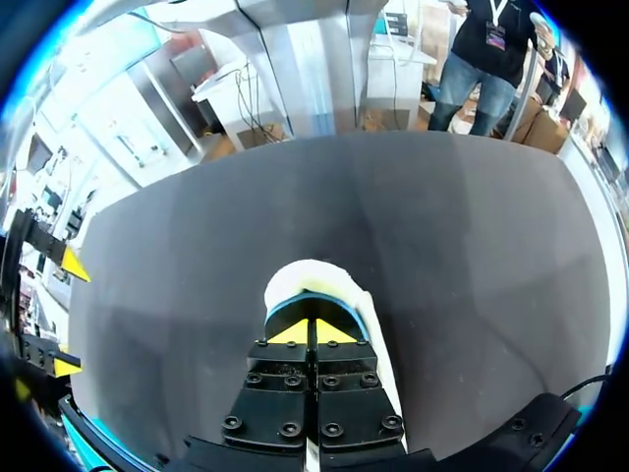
**Question:** Distance of the blue insole at 313,300 from the lens? Give it in centimeters.
**Answer:** The distance from the camera to the blue insole at 313,300 is 9.9 centimetres.

**Question:** Going by depth from the camera, is the surface at 401,197 the nearer one relative to the surface at 245,190?
**Answer:** yes

**Question:** If I'm looking through this camera, how far away is the surface at 406,229? Give it in centimeters.
**Answer:** By my estimate, the surface at 406,229 is 23.1 centimetres from the camera.

**Question:** Is the surface at 389,120 at less than 200 centimetres from the camera?
**Answer:** yes

**Question:** distance from camera to the surface at 414,269? Give it in centimeters.
**Answer:** The distance between the lens and the surface at 414,269 is 20.8 centimetres.

**Question:** depth of the surface at 230,305
Give it in centimeters.
**Answer:** The depth at the surface at 230,305 is 22.6 centimetres.

**Question:** What distance is the surface at 266,154 from the camera at? Give it in centimeters.
**Answer:** In camera coordinates, the surface at 266,154 has a depth of 33.1 centimetres.

